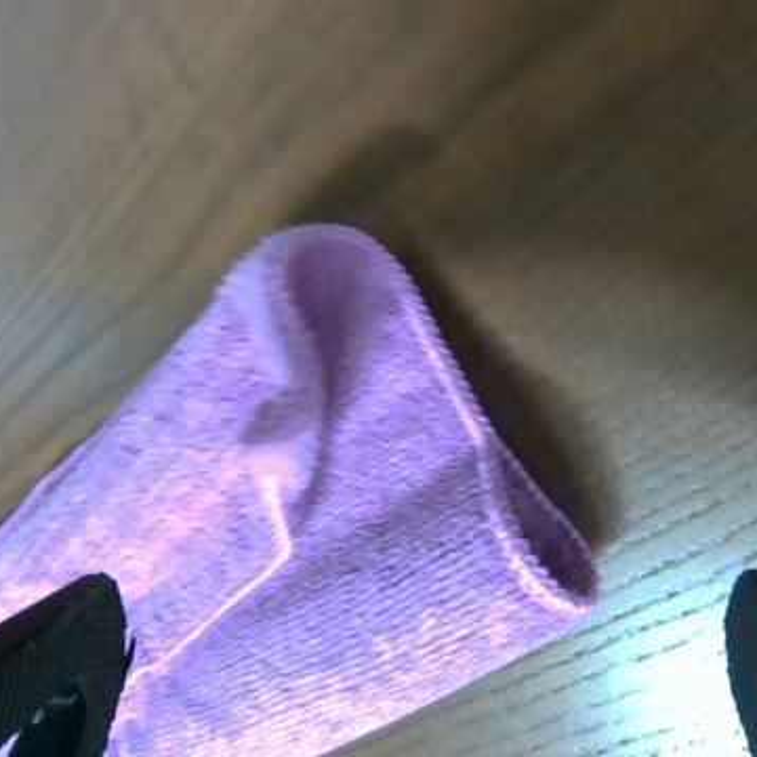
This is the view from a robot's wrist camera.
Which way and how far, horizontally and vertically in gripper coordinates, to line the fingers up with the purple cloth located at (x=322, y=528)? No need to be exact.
Move 2 centimetres left and 3 centimetres down.
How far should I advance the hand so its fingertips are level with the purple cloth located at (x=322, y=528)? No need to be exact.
Estimated 6 centimetres.
